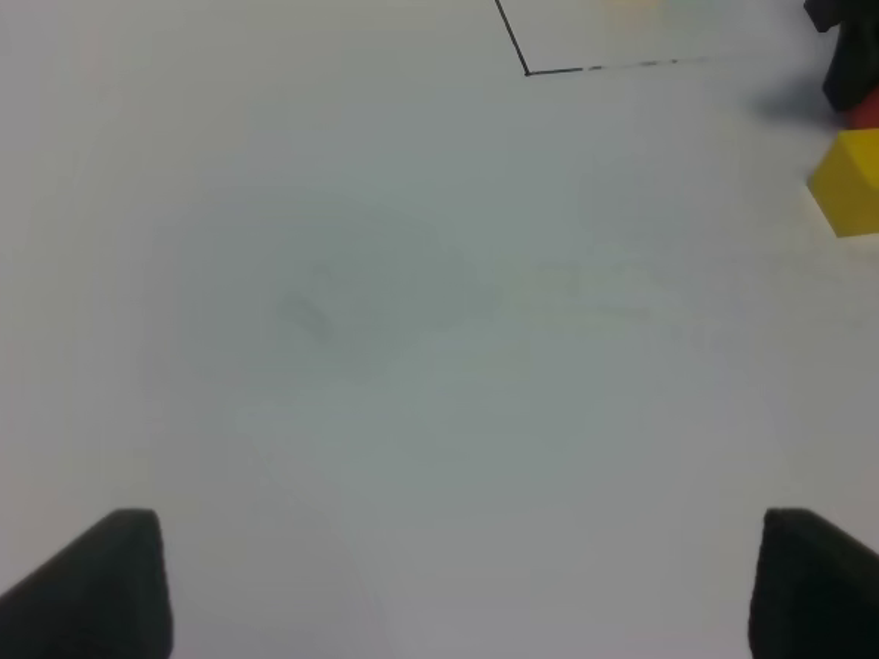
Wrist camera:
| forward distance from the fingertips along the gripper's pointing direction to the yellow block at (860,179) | 12.9 in |
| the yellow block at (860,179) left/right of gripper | right |
